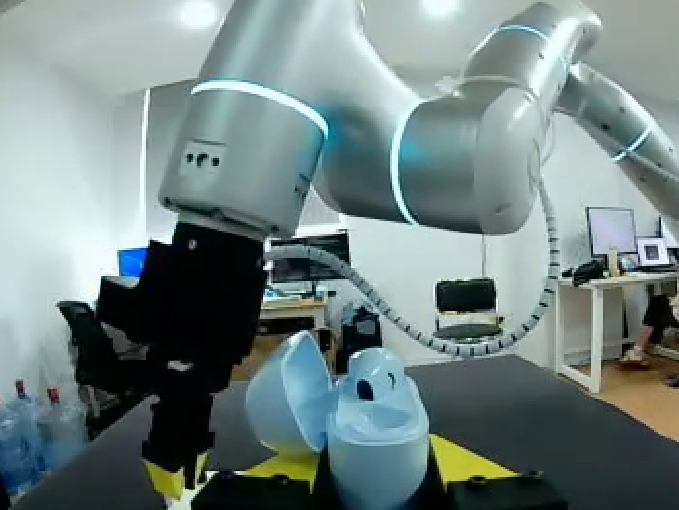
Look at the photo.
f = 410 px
Q1. How far back from the lens is the open case at 361,436? No need to be exact.
A1. About 0.1m

Q2. ok so the surface at 38,227 and the surface at 229,223, which one is further away from the camera in this shot
A2. The surface at 38,227

Q3. Can you estimate how far the surface at 568,296 is from the open case at 361,436? No need to be exact.
A3. About 3.0m

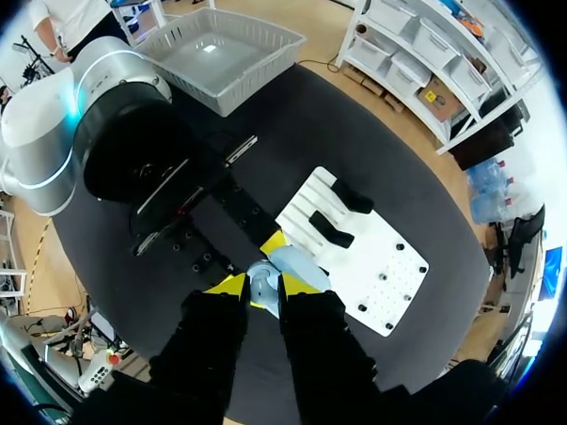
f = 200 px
Q4. How far back from the lens is the case at 301,263? No need to be exact.
A4. About 0.1m

Q5. ok so the earbud at 262,277 and the surface at 373,74, which one is further away from the camera in this shot
A5. The surface at 373,74

Q6. Can you estimate how far the case at 301,263 is from the surface at 396,197? No need to be exact.
A6. About 0.3m

